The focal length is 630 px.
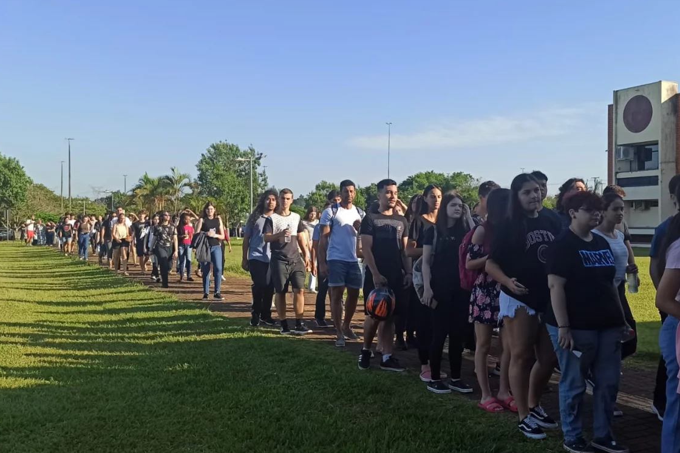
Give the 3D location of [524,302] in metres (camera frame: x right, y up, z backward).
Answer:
(1.33, -0.55, -4.53)

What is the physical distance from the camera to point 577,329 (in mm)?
4085

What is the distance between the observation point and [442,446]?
14.2 ft

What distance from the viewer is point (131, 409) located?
528cm

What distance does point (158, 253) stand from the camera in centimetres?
1453

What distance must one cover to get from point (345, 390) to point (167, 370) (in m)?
2.04

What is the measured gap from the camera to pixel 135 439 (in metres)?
4.62

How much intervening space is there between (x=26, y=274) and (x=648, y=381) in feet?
60.8

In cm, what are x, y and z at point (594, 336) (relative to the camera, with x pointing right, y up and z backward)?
(166, -72, -409)

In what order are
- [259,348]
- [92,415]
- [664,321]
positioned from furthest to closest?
[259,348], [92,415], [664,321]

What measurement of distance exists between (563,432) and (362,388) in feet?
6.25

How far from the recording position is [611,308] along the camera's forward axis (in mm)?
4081

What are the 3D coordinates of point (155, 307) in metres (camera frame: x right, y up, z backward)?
(-3.33, -1.46, -11.34)

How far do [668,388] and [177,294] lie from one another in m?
11.2

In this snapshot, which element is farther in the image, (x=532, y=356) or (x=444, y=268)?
(x=444, y=268)

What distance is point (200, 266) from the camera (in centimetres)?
1391

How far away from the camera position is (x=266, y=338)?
26.8 feet

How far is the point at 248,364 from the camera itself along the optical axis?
673cm

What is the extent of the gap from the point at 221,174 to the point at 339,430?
64.2 m

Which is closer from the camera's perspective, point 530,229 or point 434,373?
point 530,229

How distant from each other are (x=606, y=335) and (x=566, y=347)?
0.28 meters

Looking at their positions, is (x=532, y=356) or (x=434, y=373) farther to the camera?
(x=434, y=373)

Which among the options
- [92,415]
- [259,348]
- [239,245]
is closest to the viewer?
[92,415]
